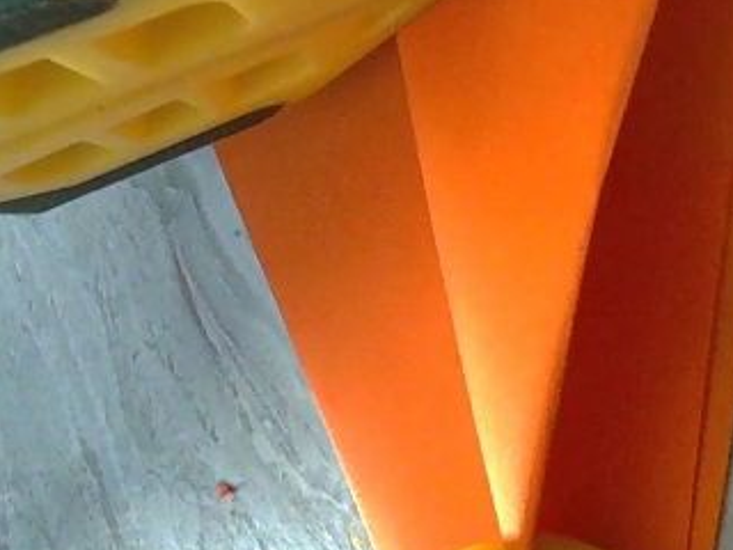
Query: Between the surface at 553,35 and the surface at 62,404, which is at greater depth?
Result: The surface at 62,404.
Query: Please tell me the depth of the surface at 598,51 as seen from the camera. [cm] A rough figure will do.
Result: 8 cm.
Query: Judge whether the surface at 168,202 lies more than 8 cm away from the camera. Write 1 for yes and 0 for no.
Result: 1
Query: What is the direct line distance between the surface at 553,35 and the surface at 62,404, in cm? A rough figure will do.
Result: 16 cm.
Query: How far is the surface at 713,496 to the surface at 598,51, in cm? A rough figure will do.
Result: 4 cm.
